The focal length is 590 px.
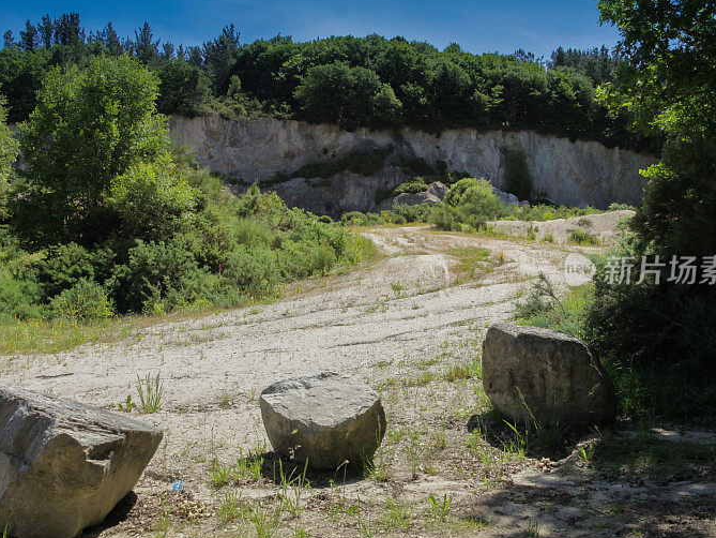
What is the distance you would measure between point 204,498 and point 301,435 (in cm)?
93

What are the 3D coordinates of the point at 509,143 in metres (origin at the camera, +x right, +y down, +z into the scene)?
(14.46, -11.96, 55.30)

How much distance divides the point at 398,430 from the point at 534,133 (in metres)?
54.5

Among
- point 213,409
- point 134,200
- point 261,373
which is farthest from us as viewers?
point 134,200

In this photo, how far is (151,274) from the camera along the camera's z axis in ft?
52.2

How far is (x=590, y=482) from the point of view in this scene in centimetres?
485

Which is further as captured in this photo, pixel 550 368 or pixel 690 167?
pixel 690 167

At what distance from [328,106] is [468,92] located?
13830 mm

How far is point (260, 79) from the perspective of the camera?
57.6 metres

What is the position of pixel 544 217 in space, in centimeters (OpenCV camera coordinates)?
(1106, -308, 3447)

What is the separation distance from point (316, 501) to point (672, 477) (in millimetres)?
2940

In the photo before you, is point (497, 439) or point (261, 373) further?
point (261, 373)

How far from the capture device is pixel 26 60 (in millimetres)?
52317

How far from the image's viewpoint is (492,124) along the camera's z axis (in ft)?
181

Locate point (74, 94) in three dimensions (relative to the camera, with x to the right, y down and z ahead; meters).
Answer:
(-8.50, -5.22, 17.80)

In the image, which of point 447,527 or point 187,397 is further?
point 187,397

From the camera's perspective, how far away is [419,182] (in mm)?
47795

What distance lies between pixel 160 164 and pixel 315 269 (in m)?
5.97

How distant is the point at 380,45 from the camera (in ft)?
201

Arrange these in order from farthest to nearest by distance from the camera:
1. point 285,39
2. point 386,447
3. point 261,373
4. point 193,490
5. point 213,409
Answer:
point 285,39, point 261,373, point 213,409, point 386,447, point 193,490

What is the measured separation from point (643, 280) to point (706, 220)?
1126 millimetres

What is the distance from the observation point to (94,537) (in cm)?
413

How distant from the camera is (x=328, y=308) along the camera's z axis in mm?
13851
